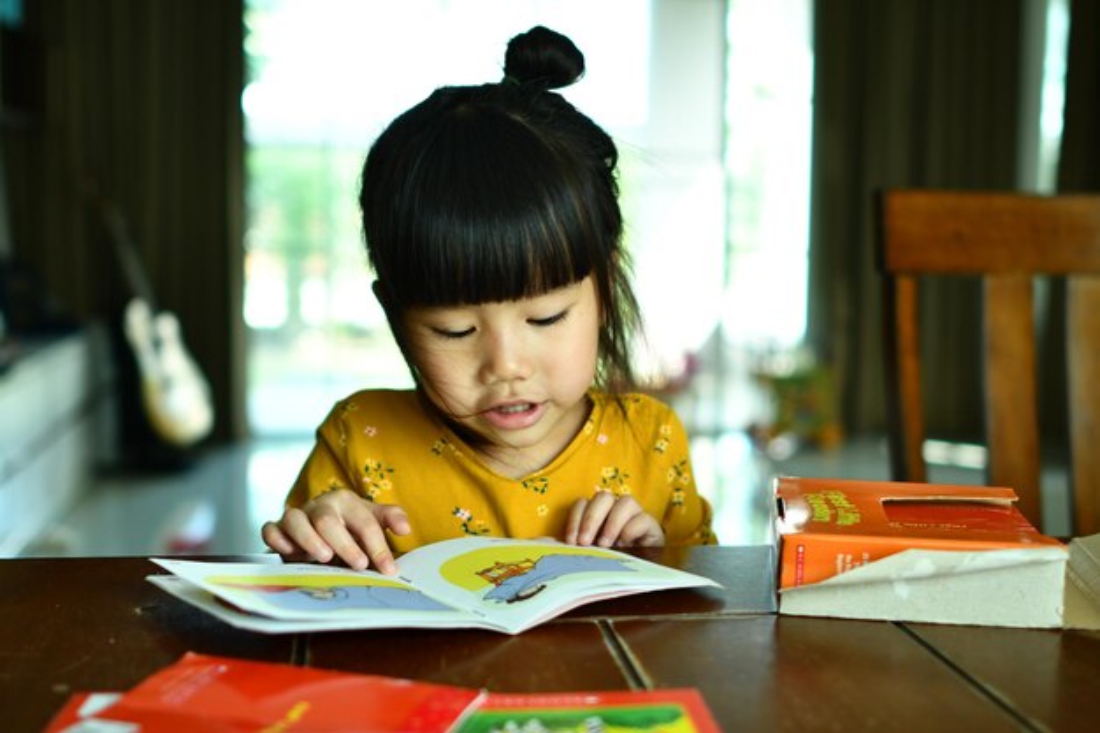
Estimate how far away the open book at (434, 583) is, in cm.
74.1
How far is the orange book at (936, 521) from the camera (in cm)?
77.9
